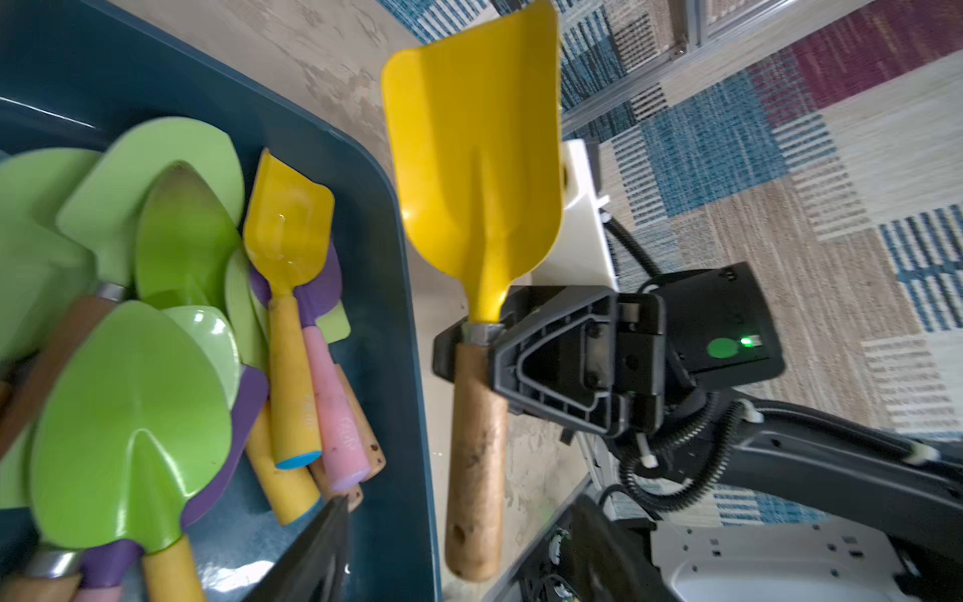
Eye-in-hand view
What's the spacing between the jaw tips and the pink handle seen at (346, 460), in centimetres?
14 centimeters

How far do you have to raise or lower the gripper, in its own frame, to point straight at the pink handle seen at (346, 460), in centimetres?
9 centimeters down

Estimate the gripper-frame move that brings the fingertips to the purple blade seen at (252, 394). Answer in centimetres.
13 centimeters left / 6 centimeters down / 10 centimeters forward

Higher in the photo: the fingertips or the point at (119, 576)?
the fingertips

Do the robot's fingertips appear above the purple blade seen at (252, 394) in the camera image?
no

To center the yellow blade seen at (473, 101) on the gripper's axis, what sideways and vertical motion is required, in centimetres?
0 centimeters right / 9 centimeters up

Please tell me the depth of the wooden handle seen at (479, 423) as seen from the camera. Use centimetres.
13 centimeters

